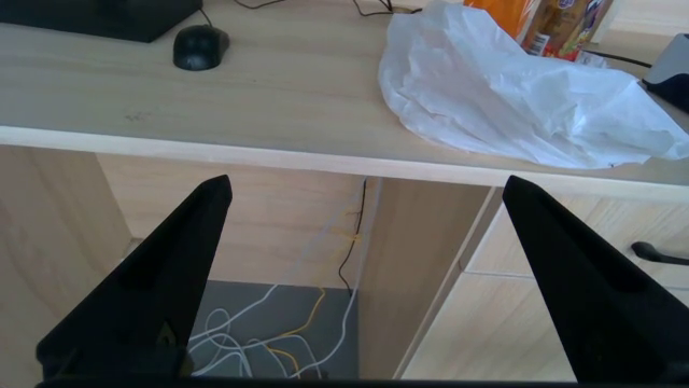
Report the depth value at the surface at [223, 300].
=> Looks like 45.6in.
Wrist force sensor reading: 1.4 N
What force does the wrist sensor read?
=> The wrist force sensor reads 1.4 N.
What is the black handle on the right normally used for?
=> Pulling open a drawer or door.
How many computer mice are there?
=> There is one computer mouse.
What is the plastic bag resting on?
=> It is resting on a light wooden desk.
